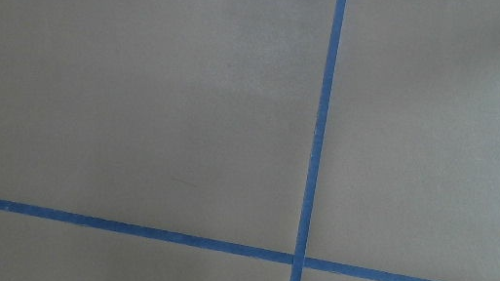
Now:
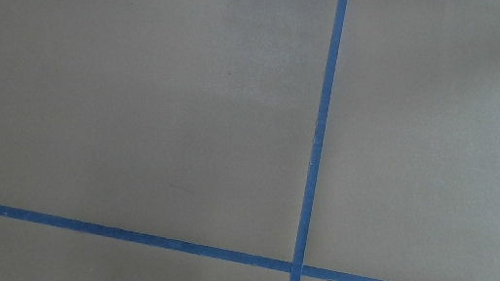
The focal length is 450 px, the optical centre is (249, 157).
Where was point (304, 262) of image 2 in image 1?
[306, 254]
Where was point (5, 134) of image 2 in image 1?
[5, 128]
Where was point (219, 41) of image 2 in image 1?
[219, 33]
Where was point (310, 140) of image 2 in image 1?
[311, 132]
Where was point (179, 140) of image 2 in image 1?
[180, 133]
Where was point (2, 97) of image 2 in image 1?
[1, 91]
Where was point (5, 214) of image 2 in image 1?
[6, 208]
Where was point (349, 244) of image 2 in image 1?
[351, 236]
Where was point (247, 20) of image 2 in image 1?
[246, 11]
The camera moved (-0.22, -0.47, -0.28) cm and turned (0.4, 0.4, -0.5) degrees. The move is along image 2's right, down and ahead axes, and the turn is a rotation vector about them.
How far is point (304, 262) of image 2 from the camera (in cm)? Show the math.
Same point in image 1: (306, 254)
Lens distortion: small
With the camera's turn undone = (306, 254) rotated by (-0.4, -0.4, 0.5) degrees = (302, 258)
Parallax in y = 258 - 262 = -4 px, too small to triangulate
Depth by eye ~ 44.3 cm
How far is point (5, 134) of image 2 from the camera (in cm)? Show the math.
Same point in image 1: (5, 128)
Lens distortion: small
With the camera's turn undone = (5, 128) rotated by (-0.4, -0.4, 0.5) degrees = (1, 129)
Parallax in y = 129 - 134 = -5 px, too small to triangulate
Depth by eye ~ 45.3 cm
